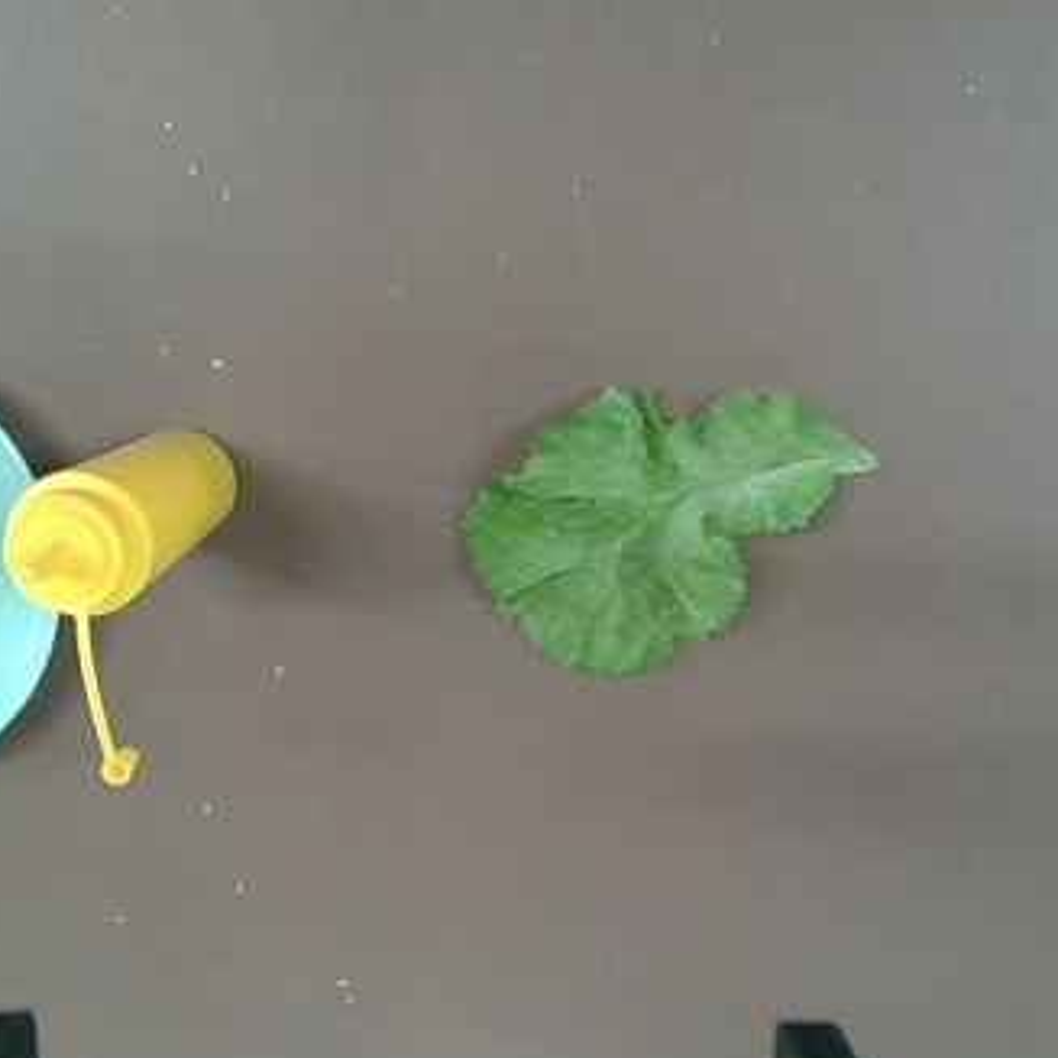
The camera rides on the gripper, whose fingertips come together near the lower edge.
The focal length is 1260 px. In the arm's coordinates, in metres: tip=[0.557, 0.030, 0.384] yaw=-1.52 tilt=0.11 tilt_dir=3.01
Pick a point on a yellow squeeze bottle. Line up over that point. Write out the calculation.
Yellow squeeze bottle: at (92, 532)
Spot straight below the gripper: (483, 536)
Offset right in the image ≈ -0.118 m
Offset up in the image ≈ 0.029 m
Image right, in the arm's axes = (cos(yaw), sin(yaw)) = (cos(-1.52), sin(-1.52)) = (0.051, -0.999)
Image up, in the arm's axes = (-sin(yaw), cos(yaw)) = (0.999, 0.051)
Move = offset right × image right + offset up × image up = -0.118 × (0.051, -0.999) + 0.029 × (0.999, 0.051) = (0.023, 0.119) m
New position = tip + move = (0.557, 0.030) + (0.023, 0.119) = (0.580, 0.149) m
Length of the move = √(0.023² + 0.119²) = 0.121 m
Lined up already (within 0.02 m)? 0.121 ≥ 0.02, so no
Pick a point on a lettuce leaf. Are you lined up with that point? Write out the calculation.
Lettuce leaf: at (603, 548)
Spot straight below the gripper: (483, 536)
Offset right in the image ≈ 0.051 m
Offset up in the image ≈ -0.006 m
Image right, in the arm's axes = (cos(yaw), sin(yaw)) = (cos(-1.52), sin(-1.52)) = (0.051, -0.999)
Image up, in the arm's axes = (-sin(yaw), cos(yaw)) = (0.999, 0.051)
Move = offset right × image right + offset up × image up = 0.051 × (0.051, -0.999) + (-0.006) × (0.999, 0.051) = (-0.003, -0.051) m
New position = tip + move = (0.557, 0.030) + (-0.003, -0.051) = (0.554, -0.021) m
Length of the move = √((-0.003)² + (-0.051)²) = 0.051 m
Lined up (within 0.02 m)? 0.051 ≥ 0.02, so no
